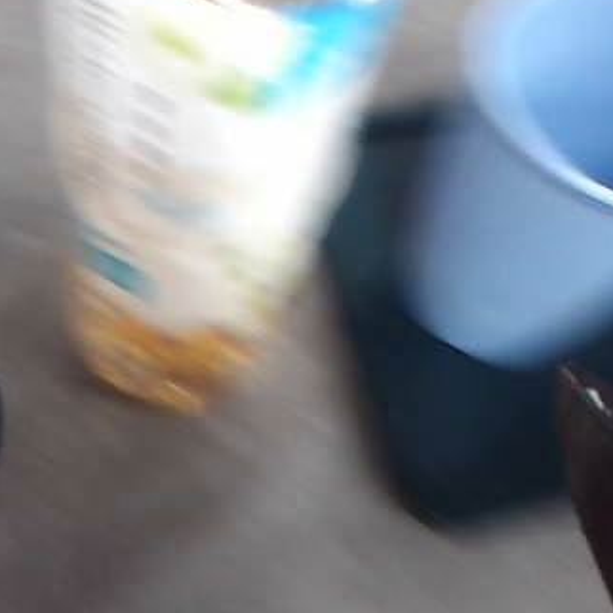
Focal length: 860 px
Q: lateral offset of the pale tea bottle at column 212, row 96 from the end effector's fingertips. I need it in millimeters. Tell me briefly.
About 13 millimetres to the left, I think.
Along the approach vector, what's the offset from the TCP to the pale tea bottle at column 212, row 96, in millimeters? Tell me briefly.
About 39 millimetres along the axis.
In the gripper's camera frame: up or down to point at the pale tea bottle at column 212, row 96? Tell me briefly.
Up in the wrist-cam view.
